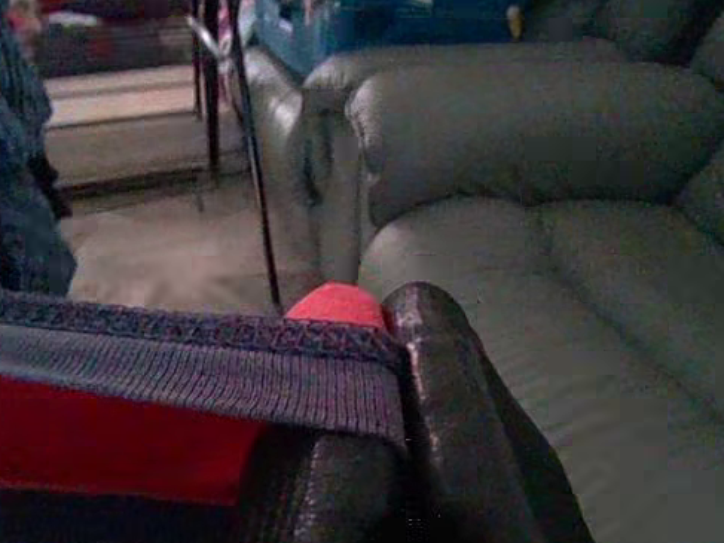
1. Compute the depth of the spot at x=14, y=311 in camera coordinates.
78 mm
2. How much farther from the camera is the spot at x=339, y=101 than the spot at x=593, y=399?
383 mm
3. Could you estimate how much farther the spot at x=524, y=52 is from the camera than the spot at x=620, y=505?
527 mm
